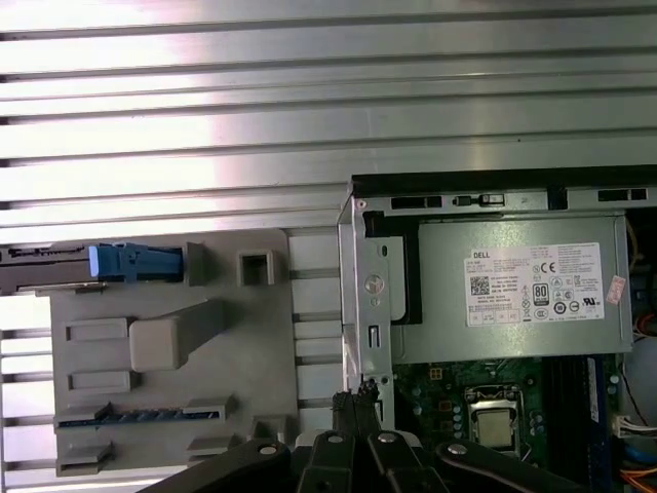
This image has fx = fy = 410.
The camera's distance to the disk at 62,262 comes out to twenty-two centimetres.
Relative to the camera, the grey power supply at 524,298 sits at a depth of twenty-two centimetres.
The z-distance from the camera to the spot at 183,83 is thirty-eight centimetres.
